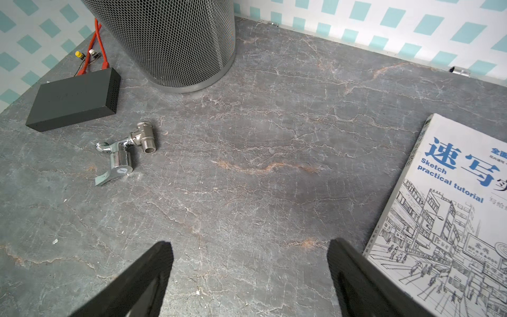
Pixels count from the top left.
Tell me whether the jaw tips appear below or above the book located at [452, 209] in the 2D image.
Below.
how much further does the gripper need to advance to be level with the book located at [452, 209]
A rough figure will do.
Around 126 millimeters.
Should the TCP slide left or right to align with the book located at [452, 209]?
Right.
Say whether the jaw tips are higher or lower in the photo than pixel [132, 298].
Higher.
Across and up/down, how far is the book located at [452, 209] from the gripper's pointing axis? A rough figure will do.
278 millimeters right and 85 millimeters down.
